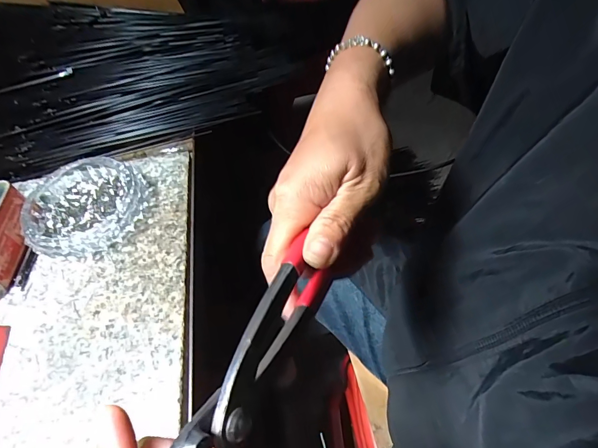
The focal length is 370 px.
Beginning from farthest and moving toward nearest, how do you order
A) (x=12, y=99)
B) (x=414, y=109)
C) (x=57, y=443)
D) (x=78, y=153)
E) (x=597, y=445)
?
(x=12, y=99)
(x=78, y=153)
(x=414, y=109)
(x=57, y=443)
(x=597, y=445)

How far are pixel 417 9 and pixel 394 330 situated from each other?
30.2 cm

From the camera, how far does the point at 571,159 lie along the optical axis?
204mm

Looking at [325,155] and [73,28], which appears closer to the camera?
[325,155]

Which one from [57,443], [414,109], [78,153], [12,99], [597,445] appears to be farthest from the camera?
[12,99]

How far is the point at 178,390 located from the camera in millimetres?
292

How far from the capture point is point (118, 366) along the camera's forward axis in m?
0.307

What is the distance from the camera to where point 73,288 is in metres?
0.358

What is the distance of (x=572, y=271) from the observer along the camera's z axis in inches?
7.78

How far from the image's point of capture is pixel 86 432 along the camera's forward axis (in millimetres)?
278

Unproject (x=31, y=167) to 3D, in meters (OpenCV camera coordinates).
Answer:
(-0.349, -0.073, 0.478)

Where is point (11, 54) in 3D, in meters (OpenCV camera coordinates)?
(-0.425, -0.251, 0.542)

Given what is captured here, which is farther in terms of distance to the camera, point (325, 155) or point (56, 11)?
point (56, 11)

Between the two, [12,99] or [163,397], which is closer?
[163,397]

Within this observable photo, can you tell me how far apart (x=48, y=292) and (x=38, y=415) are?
0.378 ft

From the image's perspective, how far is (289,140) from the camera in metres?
0.606

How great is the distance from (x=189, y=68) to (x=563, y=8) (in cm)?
47.5

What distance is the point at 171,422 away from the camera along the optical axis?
0.278m

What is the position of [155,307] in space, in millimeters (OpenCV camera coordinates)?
(-132, 76, 336)

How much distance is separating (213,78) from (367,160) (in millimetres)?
422

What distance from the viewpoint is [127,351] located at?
0.313 meters

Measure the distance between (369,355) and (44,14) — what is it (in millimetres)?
711

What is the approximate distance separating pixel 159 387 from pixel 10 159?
0.393 m
